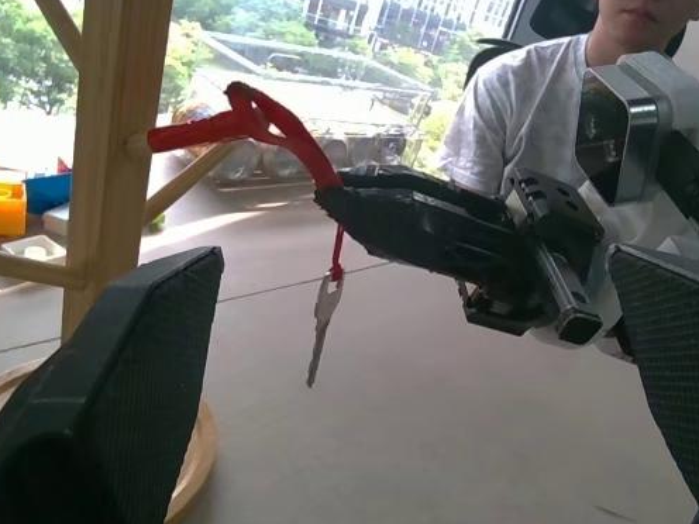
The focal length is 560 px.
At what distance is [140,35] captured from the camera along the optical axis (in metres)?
0.202

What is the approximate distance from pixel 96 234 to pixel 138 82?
70 mm

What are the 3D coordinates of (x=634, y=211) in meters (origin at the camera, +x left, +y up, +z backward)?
(-0.111, 0.019, -0.211)

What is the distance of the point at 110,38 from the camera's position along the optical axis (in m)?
0.199

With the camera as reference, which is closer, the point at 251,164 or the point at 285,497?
the point at 285,497

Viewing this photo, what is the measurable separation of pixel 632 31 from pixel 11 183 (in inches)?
30.54

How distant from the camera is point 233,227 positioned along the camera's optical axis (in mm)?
567

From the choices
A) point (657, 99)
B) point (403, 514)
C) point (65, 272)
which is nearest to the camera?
point (657, 99)

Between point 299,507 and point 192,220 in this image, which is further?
point 192,220

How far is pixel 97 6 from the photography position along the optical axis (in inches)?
7.70

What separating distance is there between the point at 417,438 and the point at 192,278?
305mm

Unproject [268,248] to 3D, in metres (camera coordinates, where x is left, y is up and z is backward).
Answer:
(0.079, 0.013, -0.548)

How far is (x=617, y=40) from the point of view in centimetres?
76.0

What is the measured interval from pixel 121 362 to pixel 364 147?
722 mm

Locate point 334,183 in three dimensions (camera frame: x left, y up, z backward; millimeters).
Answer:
(5, 29, -203)

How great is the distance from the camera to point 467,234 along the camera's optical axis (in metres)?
0.199

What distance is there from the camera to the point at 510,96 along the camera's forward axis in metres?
0.854

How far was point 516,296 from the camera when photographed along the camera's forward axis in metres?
0.211

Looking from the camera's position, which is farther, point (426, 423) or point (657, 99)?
point (426, 423)

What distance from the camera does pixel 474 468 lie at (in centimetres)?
35.4

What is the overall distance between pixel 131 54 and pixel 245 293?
0.283 meters

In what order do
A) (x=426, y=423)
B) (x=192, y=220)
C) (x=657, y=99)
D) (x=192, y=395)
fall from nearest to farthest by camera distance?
(x=192, y=395)
(x=657, y=99)
(x=426, y=423)
(x=192, y=220)

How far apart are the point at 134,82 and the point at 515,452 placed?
32.2 cm
